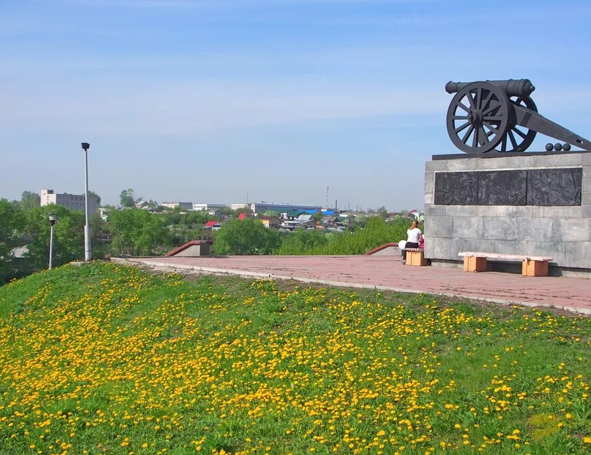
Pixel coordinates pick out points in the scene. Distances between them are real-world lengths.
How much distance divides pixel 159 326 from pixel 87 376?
2730mm

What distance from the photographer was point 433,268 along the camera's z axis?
61.7ft

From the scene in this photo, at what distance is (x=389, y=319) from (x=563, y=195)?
736cm

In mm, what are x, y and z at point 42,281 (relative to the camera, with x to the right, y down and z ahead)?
(-6780, 1431, 20189)

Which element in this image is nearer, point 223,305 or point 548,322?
point 548,322

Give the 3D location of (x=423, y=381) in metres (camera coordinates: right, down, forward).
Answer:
(1.39, 1.67, 8.14)

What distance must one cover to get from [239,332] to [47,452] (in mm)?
4629

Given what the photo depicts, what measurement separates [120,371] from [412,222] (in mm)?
13313

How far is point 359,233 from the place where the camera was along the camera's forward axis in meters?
38.0

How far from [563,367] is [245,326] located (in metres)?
5.12

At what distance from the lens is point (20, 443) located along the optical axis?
7.34 metres

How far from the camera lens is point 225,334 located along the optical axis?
446 inches

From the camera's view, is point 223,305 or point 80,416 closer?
point 80,416

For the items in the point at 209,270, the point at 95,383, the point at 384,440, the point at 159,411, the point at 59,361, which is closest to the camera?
the point at 384,440

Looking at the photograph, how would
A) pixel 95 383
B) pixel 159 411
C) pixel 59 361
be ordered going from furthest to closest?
pixel 59 361 → pixel 95 383 → pixel 159 411

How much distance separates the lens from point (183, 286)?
15.6m

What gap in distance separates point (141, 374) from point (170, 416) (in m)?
2.32

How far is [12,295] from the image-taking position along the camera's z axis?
64.0 feet

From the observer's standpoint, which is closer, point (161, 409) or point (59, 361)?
point (161, 409)

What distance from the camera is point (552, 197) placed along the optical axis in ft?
54.4

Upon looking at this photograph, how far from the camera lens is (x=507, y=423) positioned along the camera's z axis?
21.8 feet

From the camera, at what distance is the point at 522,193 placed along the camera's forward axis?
1712 centimetres

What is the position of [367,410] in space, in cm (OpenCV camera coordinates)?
(71, 179, 736)
